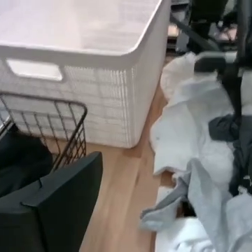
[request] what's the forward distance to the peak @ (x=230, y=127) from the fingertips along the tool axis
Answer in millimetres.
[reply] 288 millimeters.
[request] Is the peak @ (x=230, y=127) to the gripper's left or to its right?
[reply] Right.
